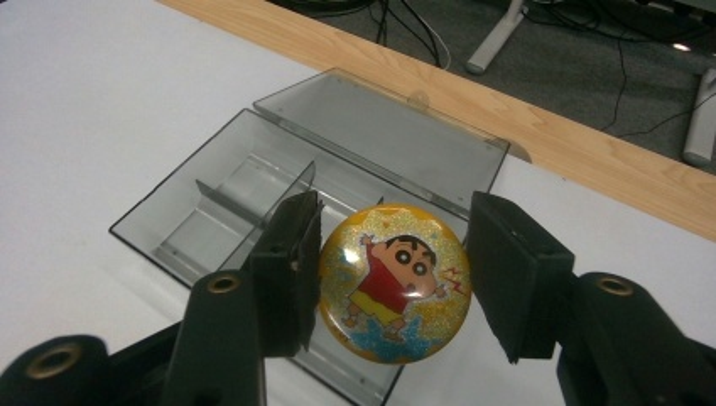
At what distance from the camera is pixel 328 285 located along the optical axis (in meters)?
0.09

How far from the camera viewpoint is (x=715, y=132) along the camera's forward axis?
1191 mm

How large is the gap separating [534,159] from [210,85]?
1.034 feet

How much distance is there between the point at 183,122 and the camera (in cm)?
32.2

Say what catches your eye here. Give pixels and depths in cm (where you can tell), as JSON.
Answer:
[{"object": "clear divided box", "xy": [255, 203]}, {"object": "round cartoon badge", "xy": [392, 293], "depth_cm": 8.2}]

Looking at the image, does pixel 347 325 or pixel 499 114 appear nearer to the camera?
pixel 347 325

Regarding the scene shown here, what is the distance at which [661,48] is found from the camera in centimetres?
150.6

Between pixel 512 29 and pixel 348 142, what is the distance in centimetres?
149.3

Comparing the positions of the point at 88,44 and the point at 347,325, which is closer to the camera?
the point at 347,325

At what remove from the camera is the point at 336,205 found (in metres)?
0.28

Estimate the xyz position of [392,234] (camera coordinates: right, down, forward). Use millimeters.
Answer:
(8, 8, 89)

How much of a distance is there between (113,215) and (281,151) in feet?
0.43

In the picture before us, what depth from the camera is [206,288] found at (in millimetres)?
67

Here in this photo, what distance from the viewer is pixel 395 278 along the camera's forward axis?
0.08 meters

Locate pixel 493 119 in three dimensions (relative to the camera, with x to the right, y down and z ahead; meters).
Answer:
(0.138, -0.084, 0.371)

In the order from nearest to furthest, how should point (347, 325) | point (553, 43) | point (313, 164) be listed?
1. point (347, 325)
2. point (313, 164)
3. point (553, 43)

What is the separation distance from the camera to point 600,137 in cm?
36.2

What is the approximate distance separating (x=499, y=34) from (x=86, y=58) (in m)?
1.49
